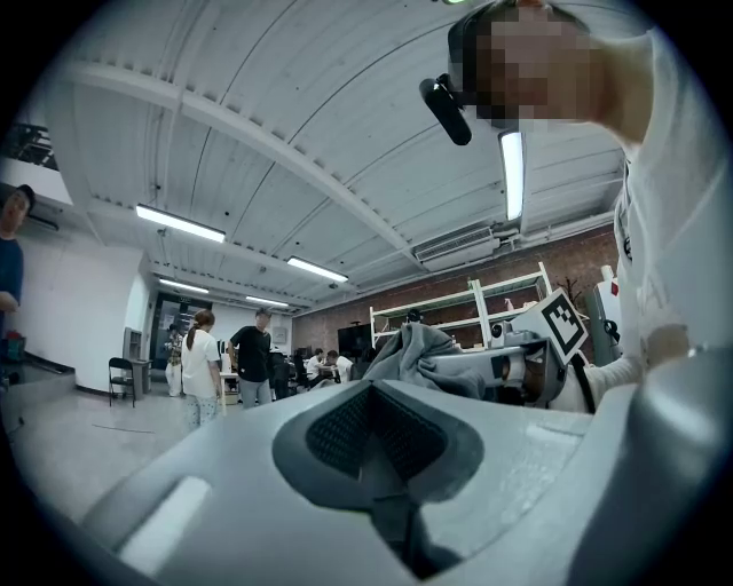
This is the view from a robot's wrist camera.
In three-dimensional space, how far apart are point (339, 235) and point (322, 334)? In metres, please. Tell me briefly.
It's about 3.55 m.
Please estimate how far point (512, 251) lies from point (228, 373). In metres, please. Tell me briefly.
My estimate is 5.29 m.
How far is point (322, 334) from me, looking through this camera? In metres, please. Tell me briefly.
Maybe 5.28 m.
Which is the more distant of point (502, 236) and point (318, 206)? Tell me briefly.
My answer is point (502, 236).
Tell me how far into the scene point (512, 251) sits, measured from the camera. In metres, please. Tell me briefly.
2.53 m or so.
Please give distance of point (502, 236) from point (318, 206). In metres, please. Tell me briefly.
Around 2.88 m, point to point.
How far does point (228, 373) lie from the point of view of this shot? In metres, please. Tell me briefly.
About 2.24 m.
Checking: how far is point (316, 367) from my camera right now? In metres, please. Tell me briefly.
About 3.88 m from the camera.
